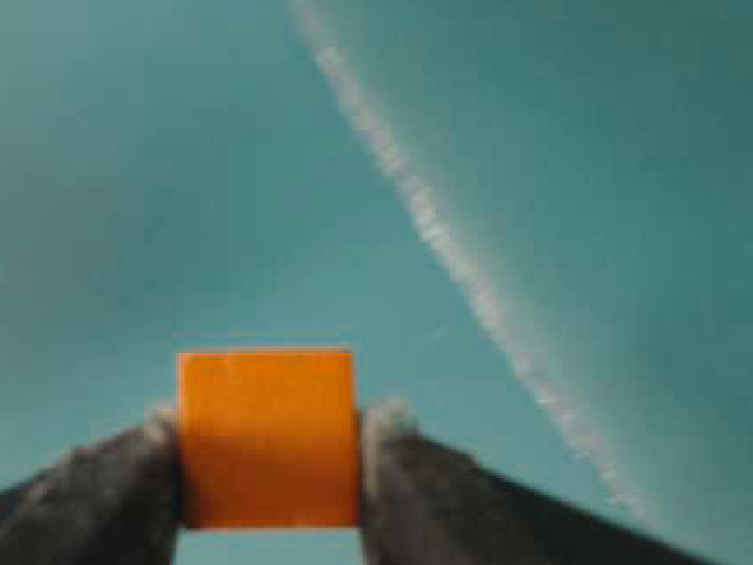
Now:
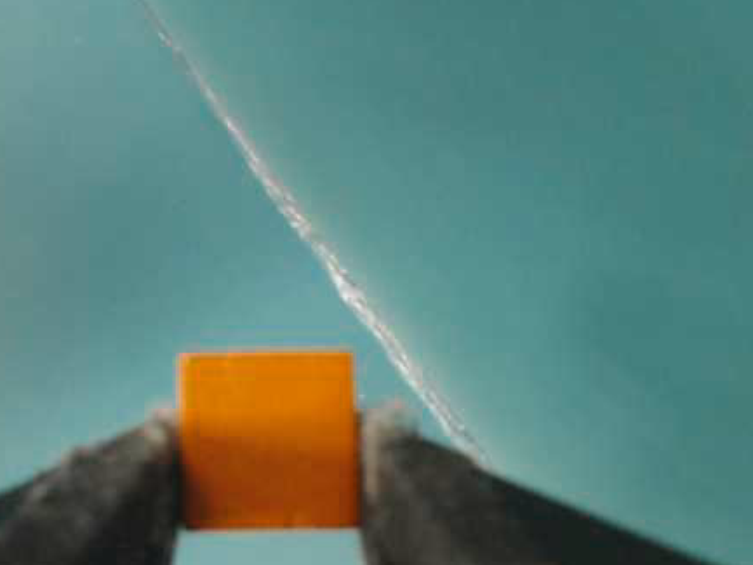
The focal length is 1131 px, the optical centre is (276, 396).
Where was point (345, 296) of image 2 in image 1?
[425, 237]
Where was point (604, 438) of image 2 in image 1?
[679, 383]
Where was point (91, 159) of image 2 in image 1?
[181, 92]
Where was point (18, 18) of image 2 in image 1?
out of view
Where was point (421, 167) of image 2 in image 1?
[509, 111]
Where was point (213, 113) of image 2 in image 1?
[302, 54]
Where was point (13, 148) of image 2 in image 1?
[105, 78]
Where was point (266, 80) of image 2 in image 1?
[358, 22]
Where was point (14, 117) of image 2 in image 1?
[108, 47]
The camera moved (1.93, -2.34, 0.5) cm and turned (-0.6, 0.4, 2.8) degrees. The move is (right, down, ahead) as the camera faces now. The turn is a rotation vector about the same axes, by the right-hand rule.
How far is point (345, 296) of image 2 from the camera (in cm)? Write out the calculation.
Same point in image 1: (425, 237)
Lens distortion: small
Without the rotation = (425, 237) rotated by (0.6, -0.4, -2.8) degrees = (409, 218)
Shift in y = 218 − 296 = -78 px
Pixels from centre = 218 − 396 = -178 px
Depth = (focal length × move down − pixels from centre × move ahead) / shift = (1131 × (-2.34) − (-178) × 0.5) / (-78) = (-2646.54 − (-89)) / (-78) = -2557.54 / (-78) = 32.8 cm
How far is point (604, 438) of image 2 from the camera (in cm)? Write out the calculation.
Same point in image 1: (679, 383)
Lens distortion: small
Without the rotation = (679, 383) rotated by (0.6, -0.4, -2.8) degrees = (669, 352)
Shift in y = 352 − 438 = -86 px
Pixels from centre = 352 − 396 = -44 px
Depth = (focal length × move down − pixels from centre × move ahead) / shift = (1131 × (-2.34) − (-44) × 0.5) / (-86) = (-2646.54 − (-22)) / (-86) = -2624.54 / (-86) = 30.5 cm
